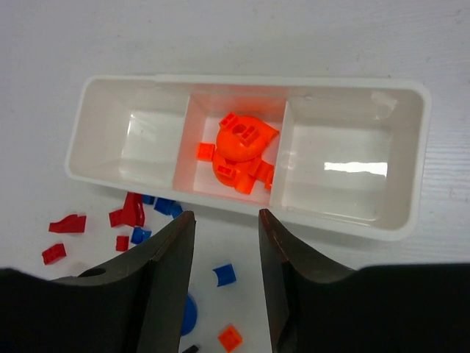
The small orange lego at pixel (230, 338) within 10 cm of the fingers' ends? nope
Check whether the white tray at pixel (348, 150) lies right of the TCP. yep
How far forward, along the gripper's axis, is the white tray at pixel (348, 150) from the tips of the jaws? 8.8 cm
